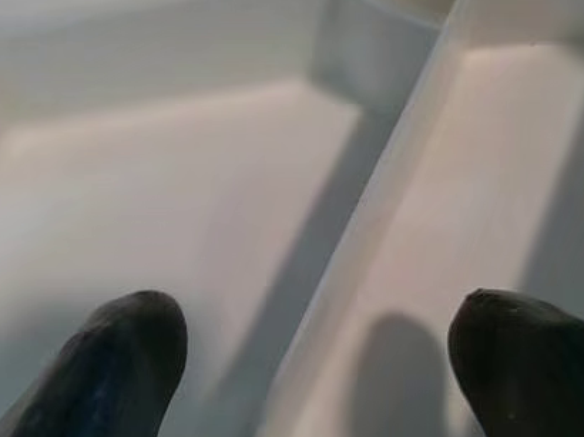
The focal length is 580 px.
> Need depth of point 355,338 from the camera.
12.0 centimetres
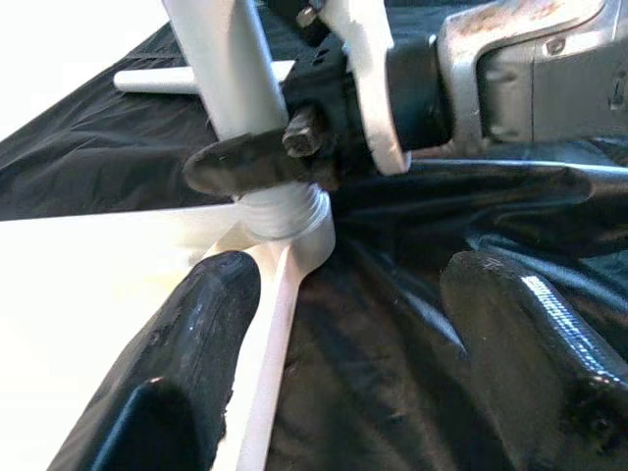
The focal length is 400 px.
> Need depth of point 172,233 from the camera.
23.0 centimetres
